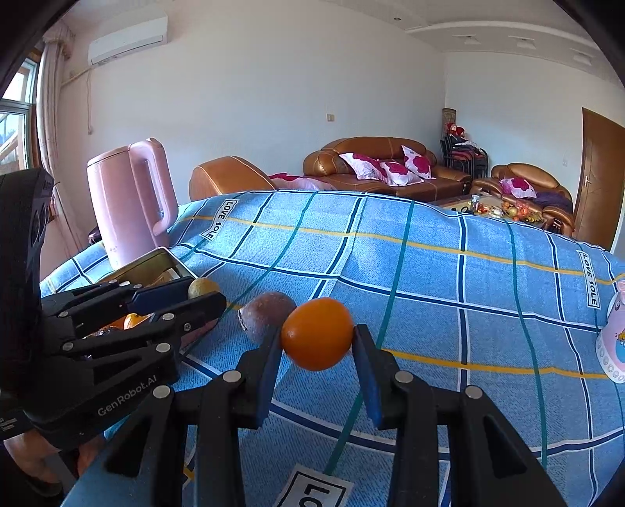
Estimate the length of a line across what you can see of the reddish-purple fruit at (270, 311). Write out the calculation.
Physical size ≈ 4.7 cm
Opposite edges: (243, 331), (290, 297)
Apparent size = √((290 − 243)² + (331 − 297)²) = 58 px
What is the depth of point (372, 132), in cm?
267.3
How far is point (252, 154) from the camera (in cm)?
211.7
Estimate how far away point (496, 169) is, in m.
2.563
